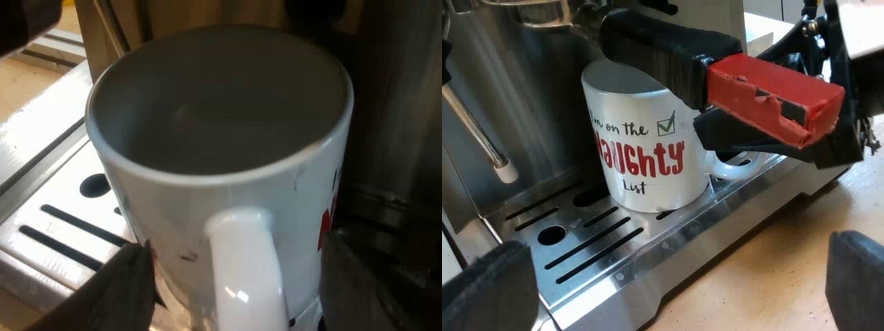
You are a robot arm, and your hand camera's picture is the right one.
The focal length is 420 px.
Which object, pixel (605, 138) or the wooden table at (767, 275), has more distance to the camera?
the wooden table at (767, 275)

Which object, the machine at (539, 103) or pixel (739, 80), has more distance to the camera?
the machine at (539, 103)

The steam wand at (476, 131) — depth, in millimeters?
about 285 millimeters

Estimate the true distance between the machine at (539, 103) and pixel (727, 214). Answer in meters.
about 0.161 meters

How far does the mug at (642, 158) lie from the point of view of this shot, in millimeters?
about 277 millimeters

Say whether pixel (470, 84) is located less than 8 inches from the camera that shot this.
no

